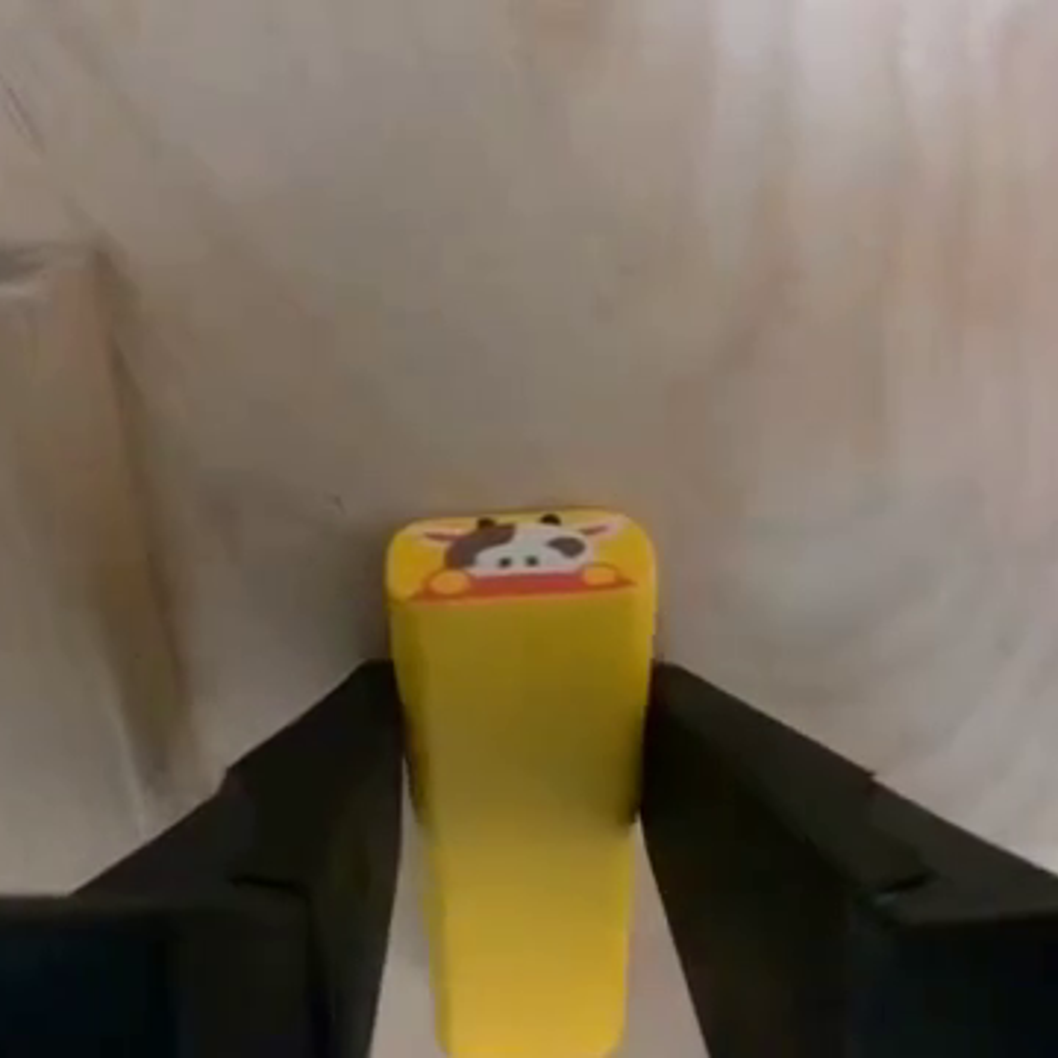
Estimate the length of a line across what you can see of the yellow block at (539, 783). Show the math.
Real span ≈ 2.2 cm
Edges: (412, 783), (636, 783)
Span in pixels = 636 − 412 = 224 px
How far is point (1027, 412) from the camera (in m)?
0.090
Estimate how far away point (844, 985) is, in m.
0.062
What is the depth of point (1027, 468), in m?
0.093
